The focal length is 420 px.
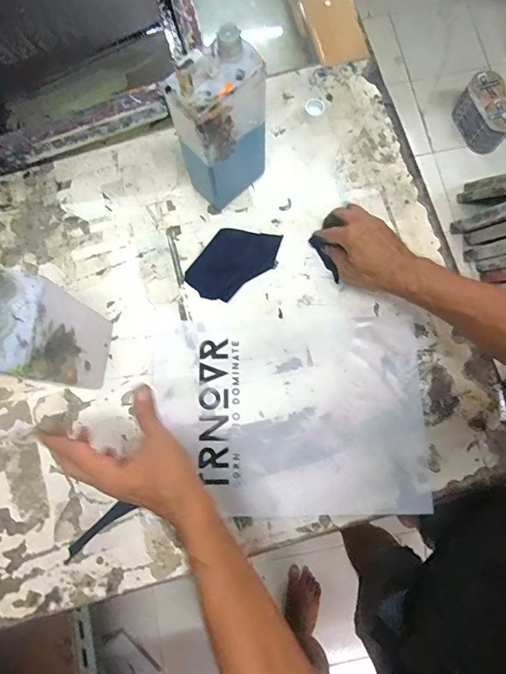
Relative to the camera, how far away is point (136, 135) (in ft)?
2.02

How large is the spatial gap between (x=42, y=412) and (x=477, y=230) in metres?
1.24

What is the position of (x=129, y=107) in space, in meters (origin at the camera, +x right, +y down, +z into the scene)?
(-0.163, -0.302, 0.549)

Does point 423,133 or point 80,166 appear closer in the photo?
point 80,166

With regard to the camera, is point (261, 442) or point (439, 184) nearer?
point (261, 442)

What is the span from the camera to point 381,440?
1.726ft

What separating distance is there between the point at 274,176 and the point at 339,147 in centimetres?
10.3

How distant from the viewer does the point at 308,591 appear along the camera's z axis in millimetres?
1176

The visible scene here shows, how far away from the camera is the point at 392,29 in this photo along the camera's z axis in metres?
1.48

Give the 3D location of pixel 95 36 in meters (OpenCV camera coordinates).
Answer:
(-0.266, -0.508, 0.707)

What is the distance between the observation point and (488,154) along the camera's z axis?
1386mm

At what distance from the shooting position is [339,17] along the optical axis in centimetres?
64.0

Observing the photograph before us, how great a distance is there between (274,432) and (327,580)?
85.6 cm

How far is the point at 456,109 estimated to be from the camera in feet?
4.59

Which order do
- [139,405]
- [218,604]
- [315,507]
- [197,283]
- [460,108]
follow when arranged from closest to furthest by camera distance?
[218,604] → [139,405] → [315,507] → [197,283] → [460,108]

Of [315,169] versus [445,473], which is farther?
[315,169]

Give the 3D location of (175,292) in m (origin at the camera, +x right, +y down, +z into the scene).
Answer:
(-0.106, -0.061, 0.571)

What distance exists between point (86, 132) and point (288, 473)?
1.704 feet

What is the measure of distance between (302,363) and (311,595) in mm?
934

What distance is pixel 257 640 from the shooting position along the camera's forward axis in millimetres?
325

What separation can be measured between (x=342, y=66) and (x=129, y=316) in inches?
19.12

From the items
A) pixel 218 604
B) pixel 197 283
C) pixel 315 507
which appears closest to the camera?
pixel 218 604

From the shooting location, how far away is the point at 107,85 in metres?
0.59
